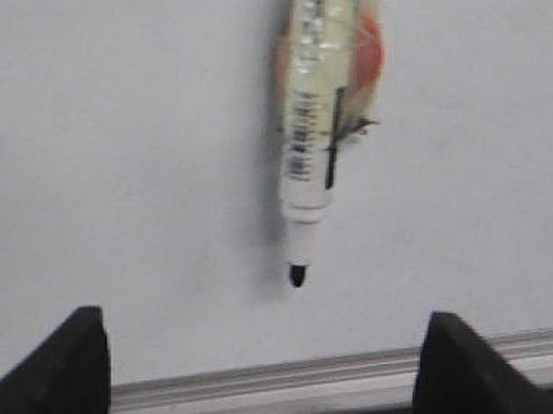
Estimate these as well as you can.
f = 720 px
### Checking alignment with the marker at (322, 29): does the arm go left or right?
The answer is right.

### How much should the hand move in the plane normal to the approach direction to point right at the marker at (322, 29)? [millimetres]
It's 16 millimetres to the right and 38 millimetres up in the gripper's frame.

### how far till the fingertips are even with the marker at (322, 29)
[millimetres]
Roughly 84 millimetres ahead of the tips.

